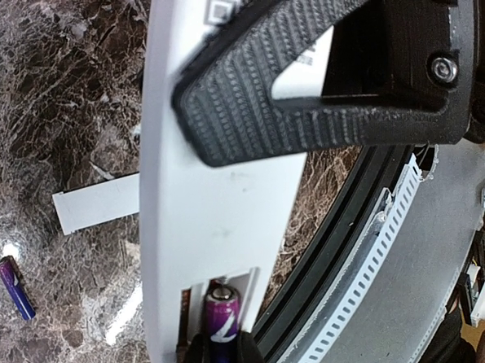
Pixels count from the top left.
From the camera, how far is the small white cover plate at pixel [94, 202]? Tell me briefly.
Maybe 16.1cm.

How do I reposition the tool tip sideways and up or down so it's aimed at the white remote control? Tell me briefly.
Roughly 0.4cm to the left and 6.3cm up.

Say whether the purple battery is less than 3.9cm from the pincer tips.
Yes.

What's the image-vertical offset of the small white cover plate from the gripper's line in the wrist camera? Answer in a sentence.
The small white cover plate is 1.8cm up.

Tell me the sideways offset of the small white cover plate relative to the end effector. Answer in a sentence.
It's 7.9cm to the left.

